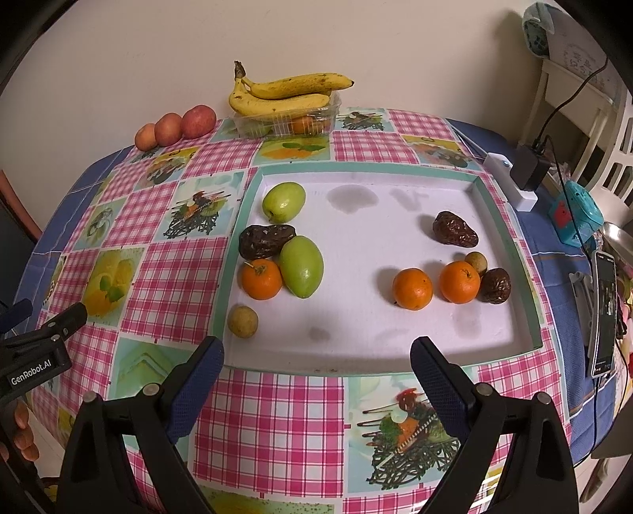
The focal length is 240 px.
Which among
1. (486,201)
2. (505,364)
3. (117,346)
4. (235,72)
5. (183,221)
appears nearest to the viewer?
(505,364)

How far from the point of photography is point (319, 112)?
0.318m

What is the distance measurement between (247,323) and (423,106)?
0.556 meters

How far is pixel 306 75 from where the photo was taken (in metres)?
0.315

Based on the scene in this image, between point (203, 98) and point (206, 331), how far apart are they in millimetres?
532

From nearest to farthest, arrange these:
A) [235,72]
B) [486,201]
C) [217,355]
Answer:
[217,355]
[486,201]
[235,72]

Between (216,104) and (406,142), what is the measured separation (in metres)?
0.429

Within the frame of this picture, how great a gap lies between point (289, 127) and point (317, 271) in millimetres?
281

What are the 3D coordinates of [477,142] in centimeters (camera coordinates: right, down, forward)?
(33.8, -27.0, 36.8)

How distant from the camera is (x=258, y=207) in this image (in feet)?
0.887

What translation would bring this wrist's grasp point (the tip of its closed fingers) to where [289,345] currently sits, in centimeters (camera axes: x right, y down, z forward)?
(-2.3, 2.4, 6.4)

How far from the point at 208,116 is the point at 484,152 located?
548 millimetres

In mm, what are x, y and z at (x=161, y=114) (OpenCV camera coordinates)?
(-395, -403, 430)

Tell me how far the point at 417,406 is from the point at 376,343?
0.213ft

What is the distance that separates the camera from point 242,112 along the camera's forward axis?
0.319 m

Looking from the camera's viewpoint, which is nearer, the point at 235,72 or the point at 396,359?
the point at 396,359

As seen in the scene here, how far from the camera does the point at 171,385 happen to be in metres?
0.066

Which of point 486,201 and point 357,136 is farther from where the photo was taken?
point 357,136

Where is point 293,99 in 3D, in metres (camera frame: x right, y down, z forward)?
(-0.036, -0.280, 0.321)

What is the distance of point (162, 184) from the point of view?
32.9cm

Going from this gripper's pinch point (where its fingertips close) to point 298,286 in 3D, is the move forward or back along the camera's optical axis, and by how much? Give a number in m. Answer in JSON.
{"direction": "forward", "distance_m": 0.063}

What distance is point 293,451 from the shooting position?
147mm

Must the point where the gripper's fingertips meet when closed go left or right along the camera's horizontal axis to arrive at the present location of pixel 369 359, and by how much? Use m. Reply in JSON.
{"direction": "right", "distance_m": 0.043}

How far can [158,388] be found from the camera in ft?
0.209

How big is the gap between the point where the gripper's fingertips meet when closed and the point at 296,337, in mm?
72

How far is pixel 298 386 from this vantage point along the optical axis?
6.95 inches
